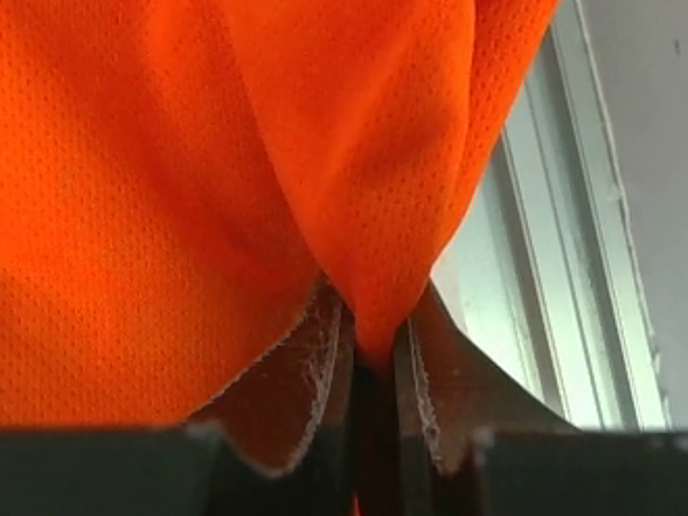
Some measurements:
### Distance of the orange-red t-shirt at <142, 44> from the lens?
About 0.147 m

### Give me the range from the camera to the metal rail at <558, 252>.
About 0.204 m

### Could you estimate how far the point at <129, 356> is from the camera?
About 0.149 m

